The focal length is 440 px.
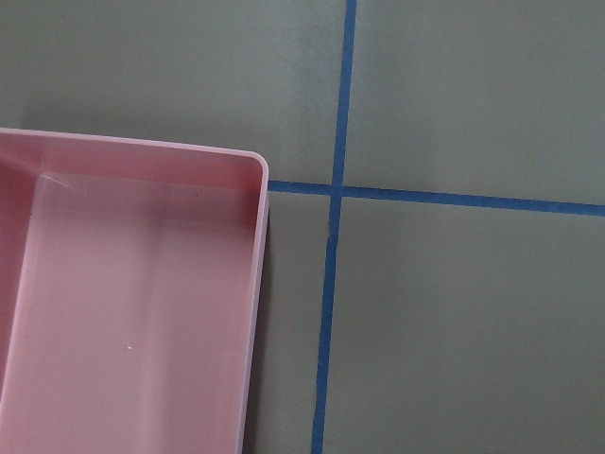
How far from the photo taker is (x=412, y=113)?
16.78 inches

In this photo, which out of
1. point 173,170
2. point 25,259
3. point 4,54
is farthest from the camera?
point 4,54

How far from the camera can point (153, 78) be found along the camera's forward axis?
434 millimetres

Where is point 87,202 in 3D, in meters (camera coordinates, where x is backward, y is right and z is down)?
(-0.417, -0.207, -0.022)

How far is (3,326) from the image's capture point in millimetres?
397

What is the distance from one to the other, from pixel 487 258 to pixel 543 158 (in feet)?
0.368

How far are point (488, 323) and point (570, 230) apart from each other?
0.118 meters

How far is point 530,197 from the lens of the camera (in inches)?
16.36

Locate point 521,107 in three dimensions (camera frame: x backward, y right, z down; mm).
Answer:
(-425, 212, -115)

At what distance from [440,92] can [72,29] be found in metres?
0.374

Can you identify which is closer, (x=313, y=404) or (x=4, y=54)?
(x=313, y=404)

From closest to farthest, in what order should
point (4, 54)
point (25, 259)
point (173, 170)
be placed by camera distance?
point (173, 170)
point (25, 259)
point (4, 54)

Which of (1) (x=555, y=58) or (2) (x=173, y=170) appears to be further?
(1) (x=555, y=58)

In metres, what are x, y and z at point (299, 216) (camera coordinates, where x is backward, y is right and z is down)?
(-0.416, -0.004, -0.009)

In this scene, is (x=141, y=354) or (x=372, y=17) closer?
(x=141, y=354)

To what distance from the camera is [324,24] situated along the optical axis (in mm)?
438

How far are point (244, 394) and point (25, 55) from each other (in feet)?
1.306

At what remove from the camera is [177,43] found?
1.438ft

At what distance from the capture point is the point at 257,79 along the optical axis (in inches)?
17.02

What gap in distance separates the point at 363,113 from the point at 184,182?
0.184 m

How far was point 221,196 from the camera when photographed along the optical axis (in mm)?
416

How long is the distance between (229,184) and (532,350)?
1.039 feet

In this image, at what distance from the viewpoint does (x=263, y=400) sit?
397 mm
